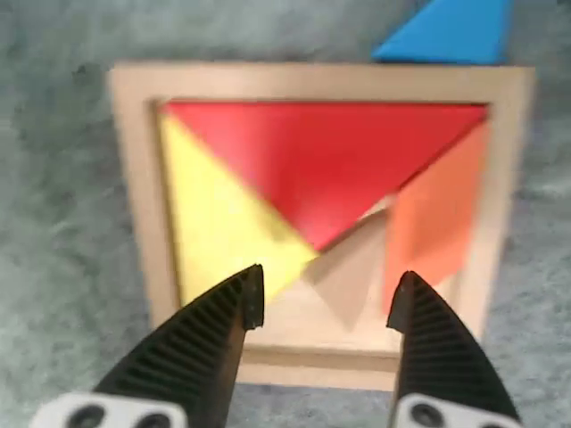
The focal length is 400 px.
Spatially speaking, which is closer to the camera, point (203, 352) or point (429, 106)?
point (203, 352)

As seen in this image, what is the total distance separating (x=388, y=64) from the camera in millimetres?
120

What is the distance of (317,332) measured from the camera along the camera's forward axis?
160 millimetres

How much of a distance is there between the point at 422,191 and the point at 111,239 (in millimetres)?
114

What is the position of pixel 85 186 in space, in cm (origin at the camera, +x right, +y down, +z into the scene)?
(-7.6, -1.0, 14.6)

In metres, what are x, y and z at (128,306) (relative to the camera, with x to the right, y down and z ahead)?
(-0.068, 0.037, 0.164)

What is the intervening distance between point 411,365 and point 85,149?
12.5cm

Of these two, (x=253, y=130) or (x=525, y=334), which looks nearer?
(x=253, y=130)

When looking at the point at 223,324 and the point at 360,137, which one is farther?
the point at 360,137

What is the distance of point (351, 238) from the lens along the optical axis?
0.136 metres

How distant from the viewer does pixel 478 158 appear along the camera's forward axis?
123mm

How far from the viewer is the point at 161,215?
0.447ft

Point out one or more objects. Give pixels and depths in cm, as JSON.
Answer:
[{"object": "red triangle", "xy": [330, 160], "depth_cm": 12.6}, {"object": "yellow triangle", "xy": [224, 232], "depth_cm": 13.7}, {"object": "tray", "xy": [135, 178], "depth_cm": 13.3}]

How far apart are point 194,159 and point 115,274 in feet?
0.210

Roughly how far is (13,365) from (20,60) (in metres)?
0.134

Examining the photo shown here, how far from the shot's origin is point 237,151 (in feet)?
0.416

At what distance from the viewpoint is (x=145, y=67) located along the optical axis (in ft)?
0.396

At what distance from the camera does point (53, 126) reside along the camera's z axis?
13.8 centimetres
